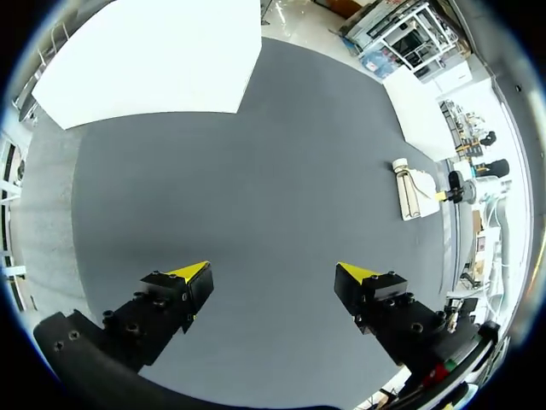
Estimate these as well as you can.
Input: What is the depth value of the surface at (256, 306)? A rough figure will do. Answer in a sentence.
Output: From where the picture was taken, the surface at (256, 306) is about 25 centimeters away.
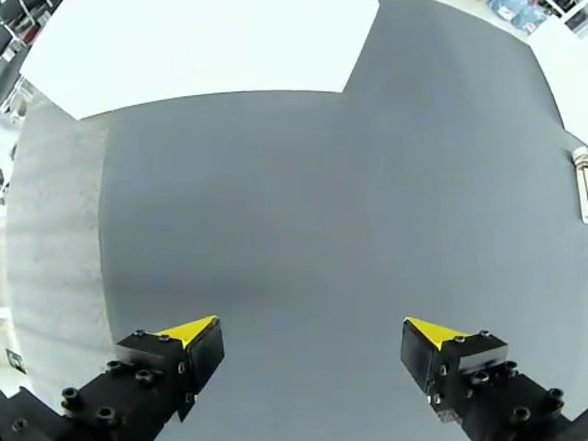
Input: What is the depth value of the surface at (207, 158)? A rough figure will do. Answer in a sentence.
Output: From where the picture was taken, the surface at (207, 158) is about 28 centimeters away.
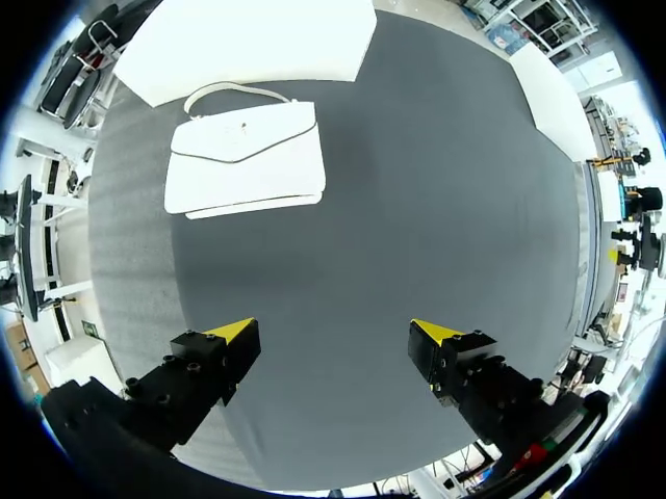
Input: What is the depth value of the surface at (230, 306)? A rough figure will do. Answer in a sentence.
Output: From where the picture was taken, the surface at (230, 306) is about 29 centimeters away.
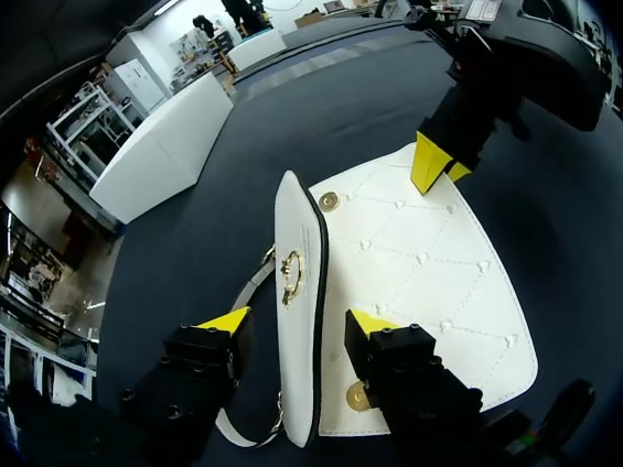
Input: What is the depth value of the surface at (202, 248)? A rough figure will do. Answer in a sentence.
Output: From where the picture was taken, the surface at (202, 248) is about 30 centimeters away.
